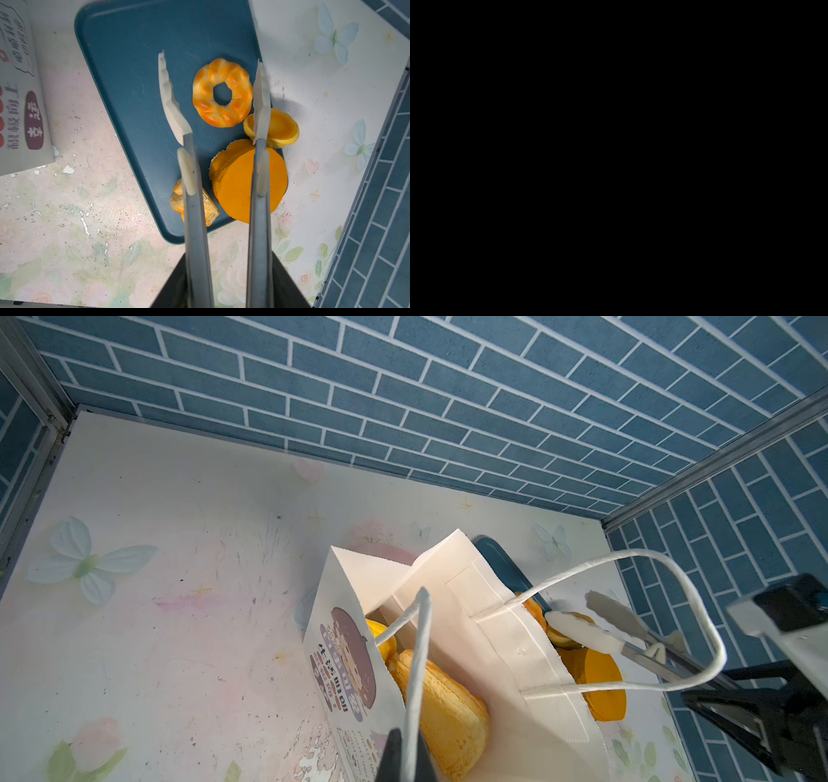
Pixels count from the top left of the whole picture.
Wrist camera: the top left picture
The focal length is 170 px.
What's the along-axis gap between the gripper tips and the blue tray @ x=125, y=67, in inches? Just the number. 9.7
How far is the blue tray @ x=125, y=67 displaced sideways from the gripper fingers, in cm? 15.7 left
